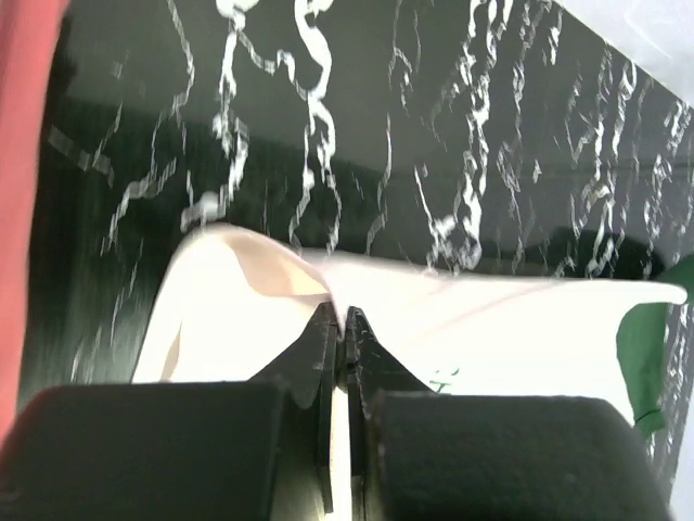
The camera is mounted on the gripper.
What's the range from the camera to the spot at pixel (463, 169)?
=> Depth: 299 millimetres.
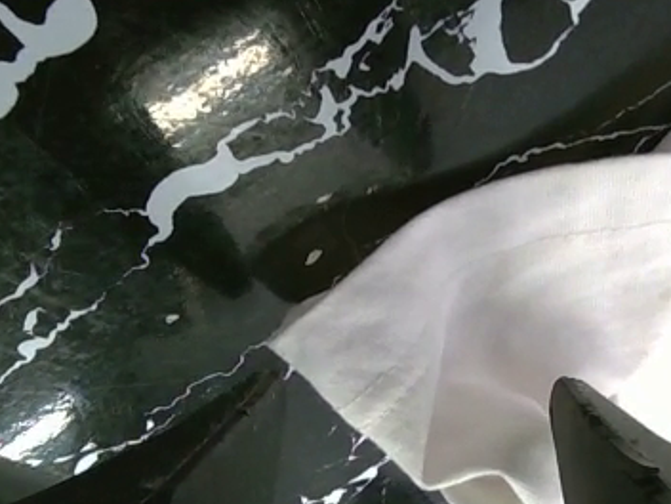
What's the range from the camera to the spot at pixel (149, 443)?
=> Depth: 106 millimetres.
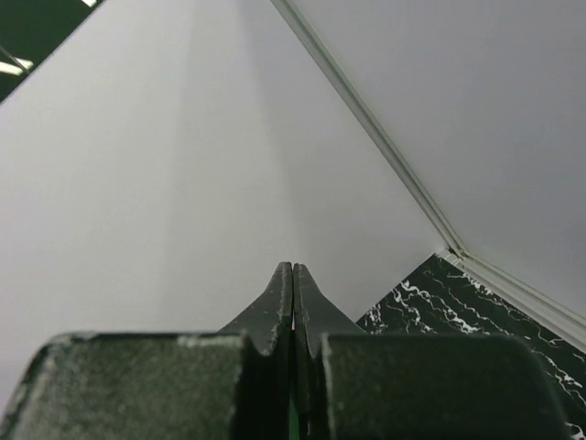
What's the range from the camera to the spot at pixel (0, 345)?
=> Depth: 786 millimetres.
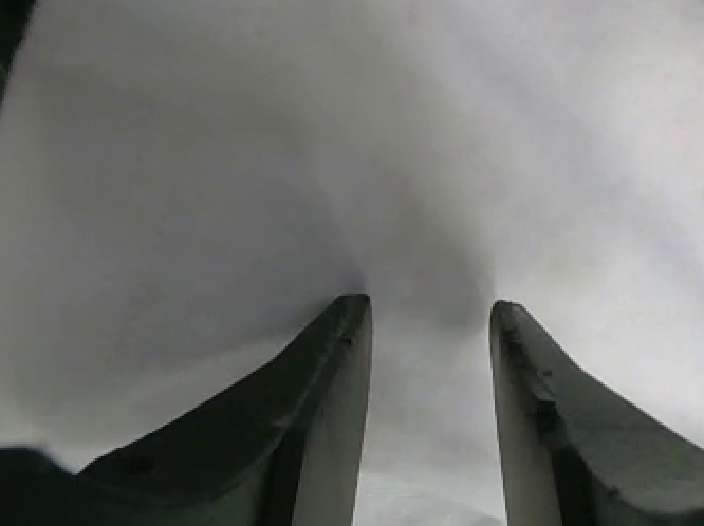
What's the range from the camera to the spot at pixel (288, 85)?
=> Depth: 128 millimetres.
